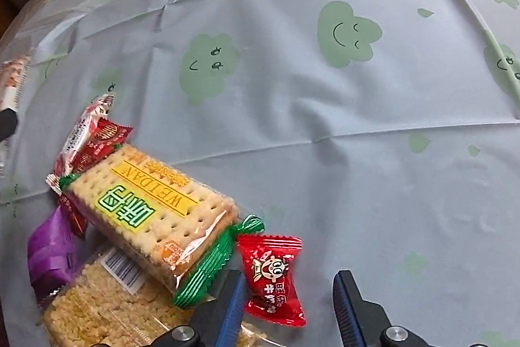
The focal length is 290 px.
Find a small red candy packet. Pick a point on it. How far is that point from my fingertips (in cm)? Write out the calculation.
Where the fingertips would meet: at (290, 280), depth ≈ 12.9 cm
Small red candy packet: at (267, 255), depth ≈ 12.6 cm
Forward = object depth - fingertip depth = 12.6 - 12.9 = -0.3 cm
Right of the fingertips ≈ -1.0 cm
Down from the fingertips ≈ -1.2 cm
Straight-line distance = sqrt(forward^2 + right^2 + down^2) = sqrt((-0.3)^2 + (-1.0)^2 + (-1.2)^2) = 1.6 cm
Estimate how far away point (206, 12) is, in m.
0.195
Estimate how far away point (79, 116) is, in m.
0.186
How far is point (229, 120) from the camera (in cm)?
16.3
